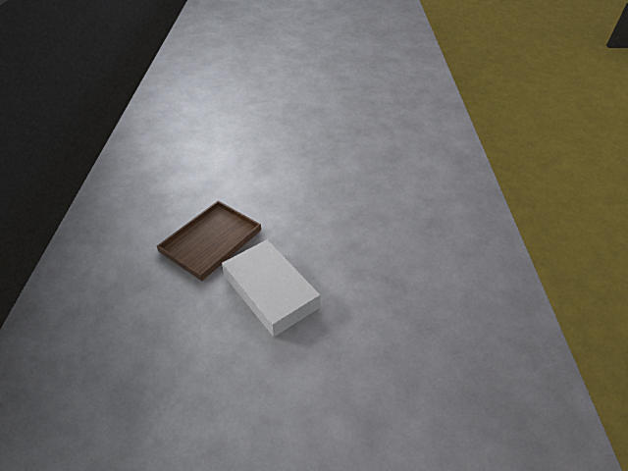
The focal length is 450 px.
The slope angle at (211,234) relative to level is 0°.
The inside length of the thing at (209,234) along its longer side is 14.9 cm.
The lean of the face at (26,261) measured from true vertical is 0°.
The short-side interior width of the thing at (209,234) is 10.6 cm.
